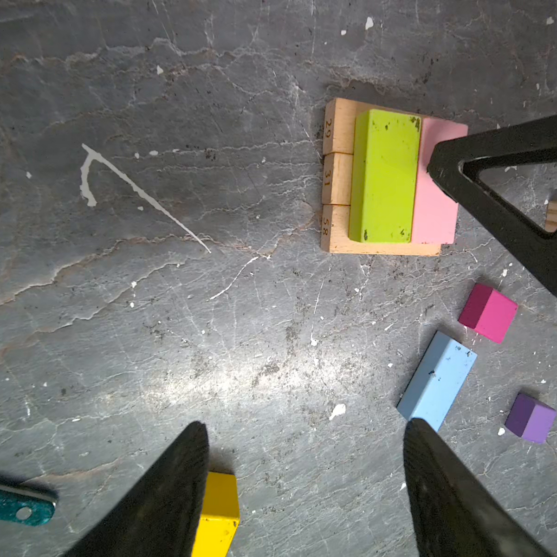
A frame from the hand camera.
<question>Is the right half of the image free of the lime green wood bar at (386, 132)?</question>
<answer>No</answer>
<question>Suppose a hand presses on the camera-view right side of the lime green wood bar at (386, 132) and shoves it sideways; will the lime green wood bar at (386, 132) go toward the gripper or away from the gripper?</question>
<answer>Toward the gripper</answer>
